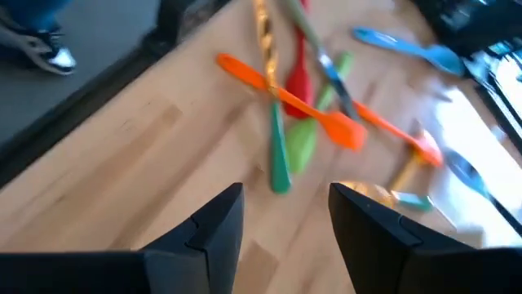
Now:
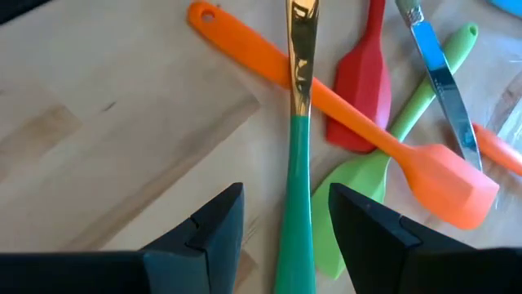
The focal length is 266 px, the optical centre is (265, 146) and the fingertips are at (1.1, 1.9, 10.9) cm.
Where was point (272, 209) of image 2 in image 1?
[266, 144]
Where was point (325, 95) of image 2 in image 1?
[283, 92]
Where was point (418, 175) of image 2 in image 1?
[328, 126]
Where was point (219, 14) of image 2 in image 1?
[231, 58]
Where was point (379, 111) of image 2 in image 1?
[308, 97]
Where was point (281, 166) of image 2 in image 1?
[267, 126]
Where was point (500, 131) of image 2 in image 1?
[368, 103]
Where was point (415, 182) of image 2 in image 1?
[328, 130]
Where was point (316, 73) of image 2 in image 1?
[277, 82]
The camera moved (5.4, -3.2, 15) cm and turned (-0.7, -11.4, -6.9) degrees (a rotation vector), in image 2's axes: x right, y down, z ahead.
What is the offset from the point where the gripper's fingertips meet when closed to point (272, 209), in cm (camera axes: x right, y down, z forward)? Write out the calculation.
Same point in image 1: (266, 144)
Lens distortion: small
Without the rotation = (266, 144) rotated by (0.7, 11.4, 6.9) degrees = (320, 144)
Disparity in y = 144 - 209 = -65 px
Pixels from centre = 144 - 146 = -2 px
Depth = (focal length · move down - pixels from centre · move ahead) / disparity = (266 · (-3.2) - (-2) · 15) / (-65) = (-851.2 - (-30)) / (-65) = -821.2 / (-65) = 12.6 cm
Right of the camera = (x - centre x) · depth / focal length = (272 - 265) · 12.6 / 266 = 0.3 cm
Down from the camera = (y - centre y) · depth / focal length = (209 - 146) · 12.6 / 266 = 3.0 cm
From the fingertips = (right, down, depth) - fingertips = (0.3, 3.0, 12.6) - (1.1, 1.9, 10.9) = (-0.8, 1.1, 1.7) cm
Between the fingers? maybe
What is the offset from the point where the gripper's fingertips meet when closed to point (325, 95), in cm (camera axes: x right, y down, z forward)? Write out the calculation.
Same point in image 1: (283, 92)
Lens distortion: small, but the parallax is too slight for a reliable depth
Estimated depth ≈ 14.1 cm
Right of the camera = (x - centre x) · depth / focal length = (325 - 265) · 14.1 / 266 = 3.2 cm
Down from the camera = (y - centre y) · depth / focal length = (95 - 146) · 14.1 / 266 = -2.7 cm
From the fingertips = (right, down, depth) - fingertips = (3.2, -2.7, 14.1) - (1.1, 1.9, 10.9) = (2.1, -4.6, 3.2) cm
Between the fingers? no
